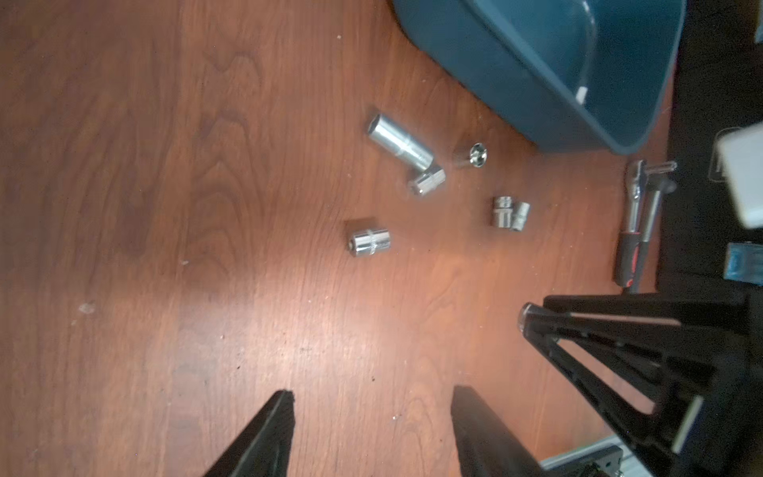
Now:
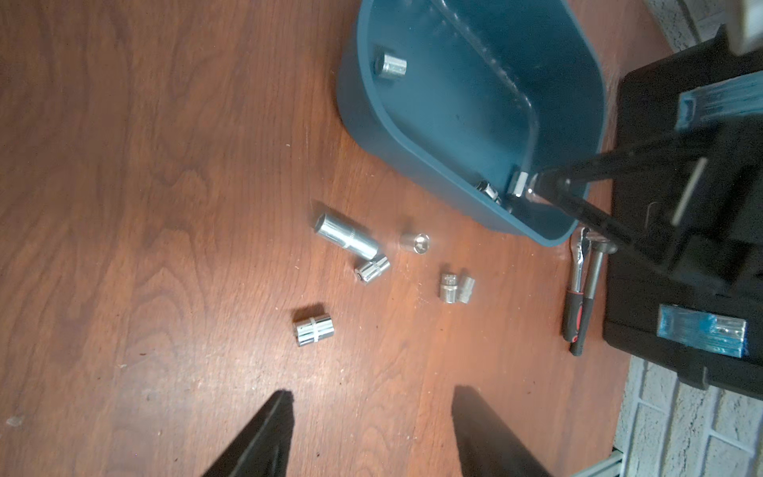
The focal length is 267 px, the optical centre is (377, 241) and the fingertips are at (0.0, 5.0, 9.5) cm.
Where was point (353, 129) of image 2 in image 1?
[407, 16]
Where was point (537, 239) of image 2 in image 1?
[610, 144]
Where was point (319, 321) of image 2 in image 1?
[375, 233]
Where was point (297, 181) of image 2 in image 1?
[349, 79]
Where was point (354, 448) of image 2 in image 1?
[407, 376]
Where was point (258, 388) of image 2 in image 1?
[315, 303]
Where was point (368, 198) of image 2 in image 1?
[420, 107]
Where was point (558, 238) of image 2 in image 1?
[632, 145]
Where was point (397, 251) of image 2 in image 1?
[449, 169]
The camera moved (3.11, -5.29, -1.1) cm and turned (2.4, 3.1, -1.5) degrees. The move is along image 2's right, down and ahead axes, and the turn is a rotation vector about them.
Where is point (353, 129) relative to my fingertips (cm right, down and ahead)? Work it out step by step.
In image 1: (407, 16)
Lens distortion: small
With the camera's turn undone = (407, 16) rotated by (-2.4, -3.1, 1.5) degrees = (397, 36)
Parallax in y = 36 − 129 = -93 px
Pixels from centre = 36 − 241 = -205 px
Depth = (focal length × move down − pixels from centre × move ahead) / parallax = (267 × (-5.29) − (-205) × (-1.1)) / (-93) = (-1412.43 − 225.5) / (-93) = -1637.93 / (-93) = 17.6 cm
Right of the camera ≈ -1.6 cm
Down from the camera ≈ -7.0 cm
Offset = (right, down, depth) − fingertips = (-1.6, -7.0, 17.6) − (0.0, 5.0, 9.5) = (-1.6, -12.0, 8.1) cm
Between the fingers? no
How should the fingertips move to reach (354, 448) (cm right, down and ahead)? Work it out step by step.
In image 1: (407, 376)
Lens distortion: small, but non-square pixels can throw off triangulation
Depth by eye ≈ 23.4 cm
Right of the camera ≈ -2.0 cm
Down from the camera ≈ 16.9 cm
Offset = (right, down, depth) − fingertips = (-2.0, 16.9, 23.4) − (0.0, 5.0, 9.5) = (-2.0, 11.9, 13.9) cm
Between the fingers? no
